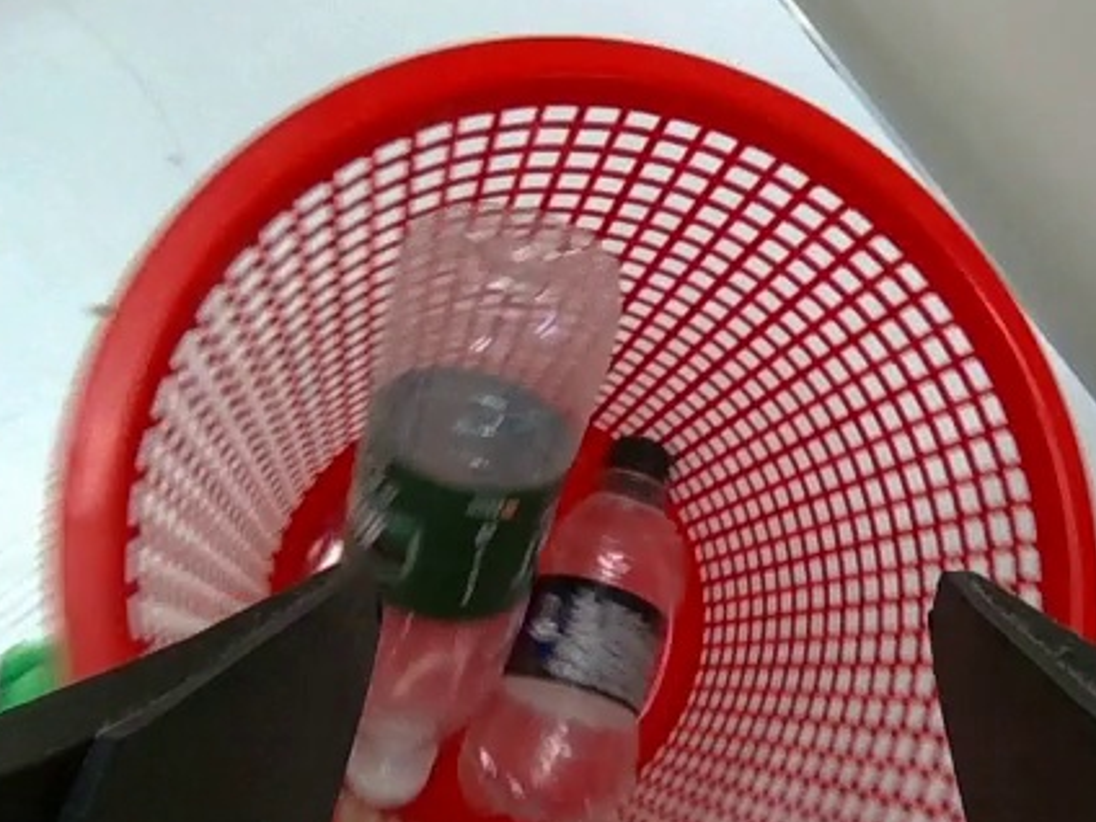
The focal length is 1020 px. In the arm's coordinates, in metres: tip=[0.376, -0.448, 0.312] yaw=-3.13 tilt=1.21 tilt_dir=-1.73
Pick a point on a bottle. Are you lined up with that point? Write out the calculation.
Bottle: pixel (546, 753)
Spot straight below the gripper: (413, 691)
Offset right in the picture ≈ 0.051 m
Offset up in the picture ≈ -0.020 m
Picture right, in the arm's axes = (cos(yaw), sin(yaw)) = (cos(-3.13), sin(-3.13)) = (-1.000, -0.012)
Picture up, in the arm's axes = (-sin(yaw), cos(yaw)) = (0.012, -1.000)
Move = offset right × picture right + offset up × picture up = 0.051 × (-1.000, -0.012) + (-0.020) × (0.012, -1.000) = (-0.051, 0.019) m
New position = tip + move = (0.376, -0.448) + (-0.051, 0.019) = (0.325, -0.429) m
Length of the move = √((-0.051)² + 0.019²) = 0.054 m
Lined up (within 0.02 m)? 0.054 ≥ 0.02, so no
